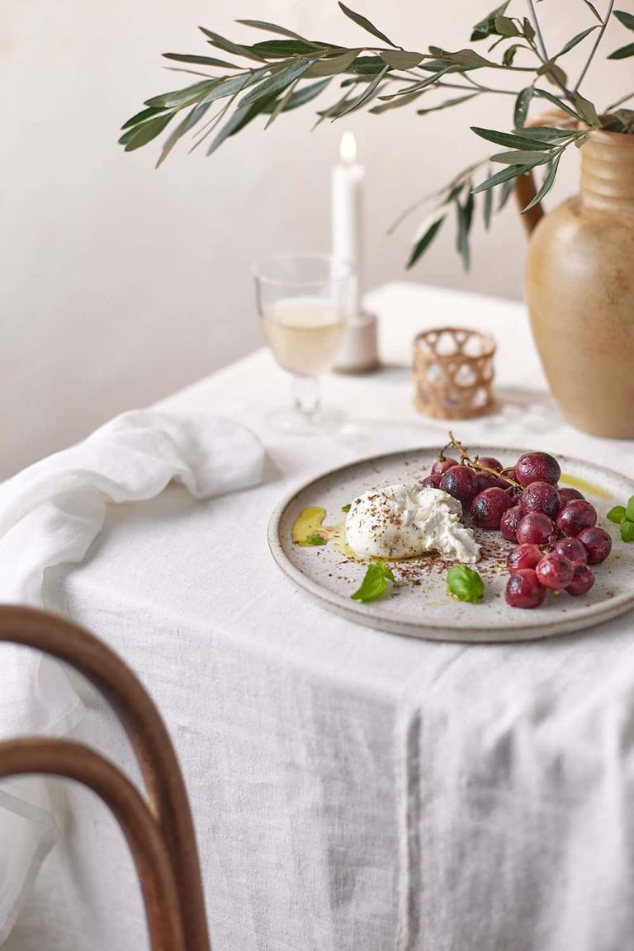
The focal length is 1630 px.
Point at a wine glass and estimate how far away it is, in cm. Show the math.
Location: (305, 328)
Endpoints: (302, 254), (306, 435)
Apparent size = √((306 - 302)² + (435 - 254)²) = 181 px
Real size ≈ 13.8 cm
Depth = focal length × real size / apparent size = 1630 × 13.8 / 181 = 124.3 cm
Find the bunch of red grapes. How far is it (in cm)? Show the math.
Location: (531, 523)
Endpoints: (443, 458), (593, 582)
Apparent size = √((593 - 443)² + (582 - 458)²) = 195 px
Real size ≈ 12.0 cm
Depth = focal length × real size / apparent size = 1630 × 12.0 / 195 = 100.3 cm
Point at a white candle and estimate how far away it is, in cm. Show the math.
Location: (349, 218)
Endpoints: (345, 132), (352, 323)
Apparent size = √((352 - 345)² + (323 - 132)²) = 191 px
Real size ≈ 15.6 cm
Depth = focal length × real size / apparent size = 1630 × 15.6 / 191 = 133.1 cm
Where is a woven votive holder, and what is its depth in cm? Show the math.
Location: (453, 373)
Endpoints: (451, 327), (456, 418)
Apparent size = √((456 - 451)² + (418 - 327)²) = 91 px
Real size ≈ 7.0 cm
Depth = focal length × real size / apparent size = 1630 × 7.0 / 91 = 125.4 cm
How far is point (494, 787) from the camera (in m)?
0.886
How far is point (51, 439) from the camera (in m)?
1.743
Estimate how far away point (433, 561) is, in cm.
100.6
